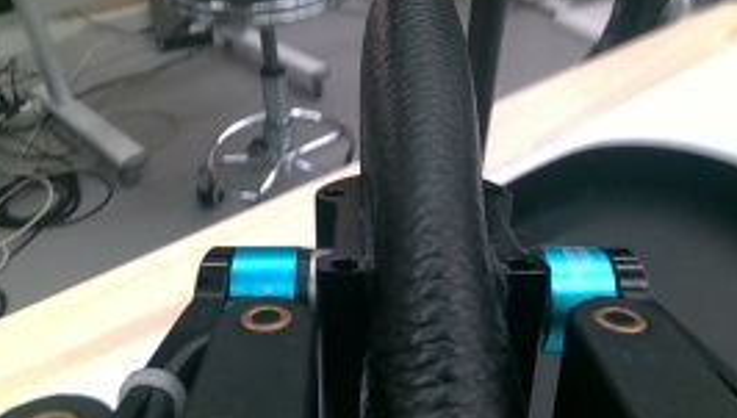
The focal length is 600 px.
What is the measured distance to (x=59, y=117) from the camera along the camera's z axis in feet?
5.088

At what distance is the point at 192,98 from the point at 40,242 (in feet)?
2.081

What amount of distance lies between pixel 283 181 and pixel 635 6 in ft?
2.706

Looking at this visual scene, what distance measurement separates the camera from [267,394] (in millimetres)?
62

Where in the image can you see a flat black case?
[430,170]

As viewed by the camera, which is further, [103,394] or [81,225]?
[81,225]

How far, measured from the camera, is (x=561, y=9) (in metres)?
2.221

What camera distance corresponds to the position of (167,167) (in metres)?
1.466

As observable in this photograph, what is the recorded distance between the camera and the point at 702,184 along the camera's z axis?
0.308 meters

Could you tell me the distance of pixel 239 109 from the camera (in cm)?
167.2

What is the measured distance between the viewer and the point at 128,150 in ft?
4.647

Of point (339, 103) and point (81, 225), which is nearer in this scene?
point (81, 225)

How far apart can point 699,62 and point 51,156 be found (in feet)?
4.833

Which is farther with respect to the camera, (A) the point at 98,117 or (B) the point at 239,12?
(A) the point at 98,117

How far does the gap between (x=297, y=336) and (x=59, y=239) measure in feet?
4.465

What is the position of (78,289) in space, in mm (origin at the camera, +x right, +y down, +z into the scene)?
(-138, 38, 282)

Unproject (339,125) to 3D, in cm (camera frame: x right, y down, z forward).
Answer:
(-7.0, -19.6, 143.5)

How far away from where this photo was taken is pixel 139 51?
197.4 cm
